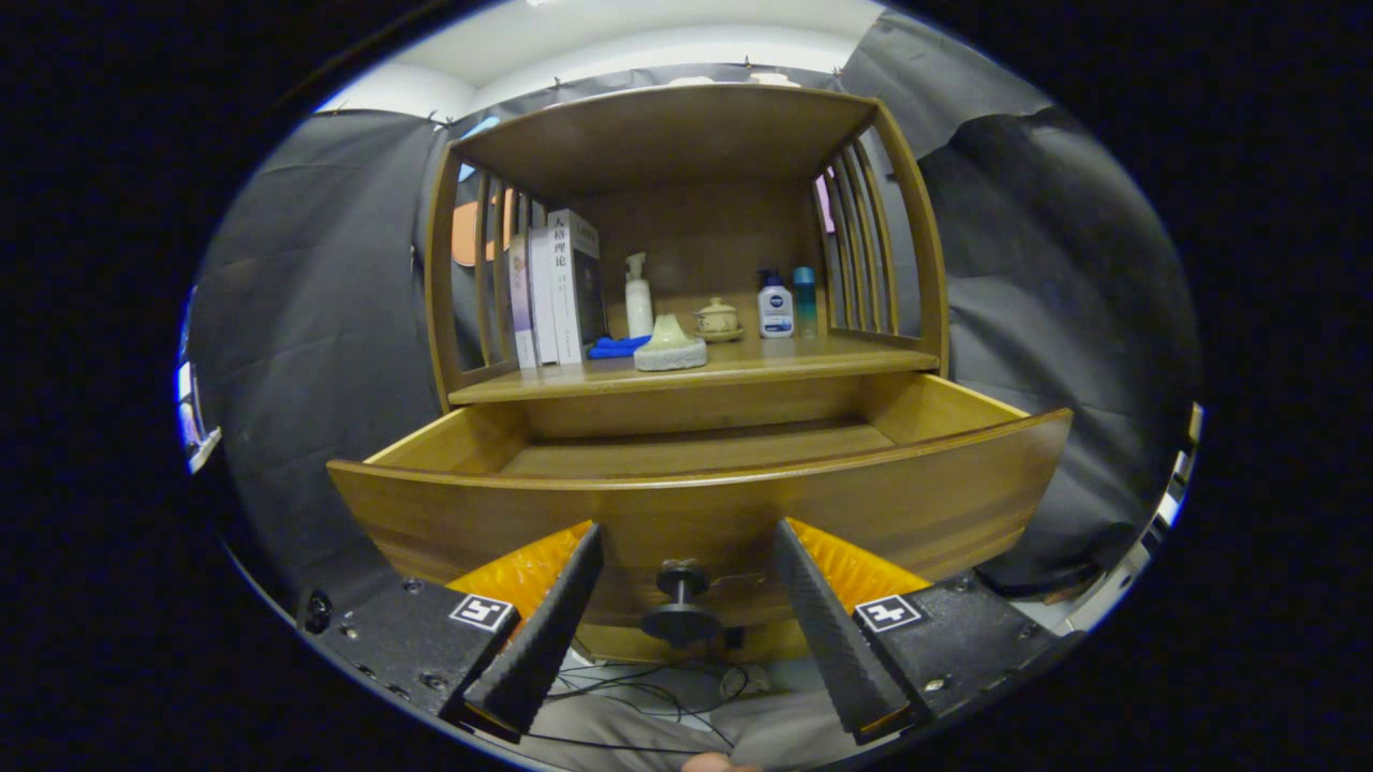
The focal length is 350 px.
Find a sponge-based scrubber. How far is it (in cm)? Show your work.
Position in the image: (674, 352)
Endpoints: (647, 342), (705, 342)
Span in pixels = 705 − 647 = 58 px
Actual span ≈ 5.8 cm
Depth = focal length × actual span / span in pixels = 350 × 5.8 / 58 = 35.0 cm
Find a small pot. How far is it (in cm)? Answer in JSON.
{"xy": [717, 317], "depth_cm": 55.2}
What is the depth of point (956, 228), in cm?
65.5
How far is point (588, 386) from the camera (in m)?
0.310
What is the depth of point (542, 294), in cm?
46.2
